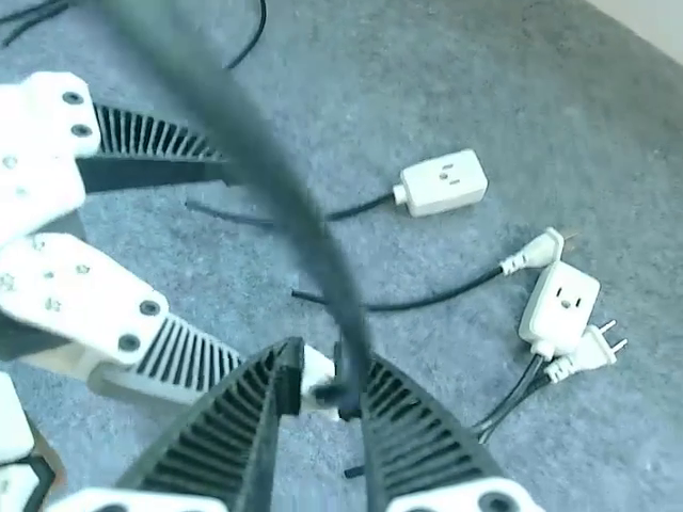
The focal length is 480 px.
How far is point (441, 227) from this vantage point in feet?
0.989

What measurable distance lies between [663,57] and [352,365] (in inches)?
16.23

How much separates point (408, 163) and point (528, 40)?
15.8 cm

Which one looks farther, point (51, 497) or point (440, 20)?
point (440, 20)

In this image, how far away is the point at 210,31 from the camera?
0.352 metres

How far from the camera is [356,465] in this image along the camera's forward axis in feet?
0.795

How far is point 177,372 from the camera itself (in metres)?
0.127

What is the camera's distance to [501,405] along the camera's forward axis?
258 millimetres

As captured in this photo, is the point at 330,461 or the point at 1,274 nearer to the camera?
the point at 1,274

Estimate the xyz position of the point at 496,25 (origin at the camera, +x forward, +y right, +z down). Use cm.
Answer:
(38.0, 11.2, -18.2)

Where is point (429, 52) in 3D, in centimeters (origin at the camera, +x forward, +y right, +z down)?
(36.2, 5.7, -15.3)

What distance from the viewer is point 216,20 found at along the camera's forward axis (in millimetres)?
357

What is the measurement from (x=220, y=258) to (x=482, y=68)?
23.7cm

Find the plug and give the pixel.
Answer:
[313,383]

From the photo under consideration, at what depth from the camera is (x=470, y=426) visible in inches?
10.01

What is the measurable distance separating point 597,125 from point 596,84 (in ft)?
0.129

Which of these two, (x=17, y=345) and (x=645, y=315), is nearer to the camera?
(x=17, y=345)

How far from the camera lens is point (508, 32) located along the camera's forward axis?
0.378m
